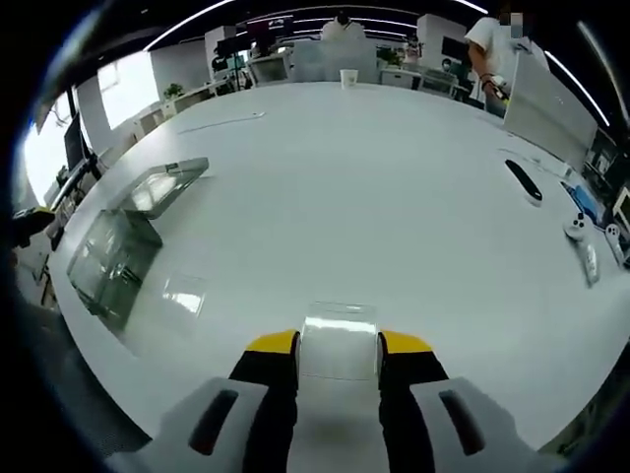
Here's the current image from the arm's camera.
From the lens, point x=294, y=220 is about 19 cm away.
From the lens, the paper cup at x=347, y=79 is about 62 cm away.
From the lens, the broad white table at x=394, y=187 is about 22 cm away.
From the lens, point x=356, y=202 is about 20 cm away.
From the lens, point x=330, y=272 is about 15 cm away.
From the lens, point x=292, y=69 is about 86 cm away.
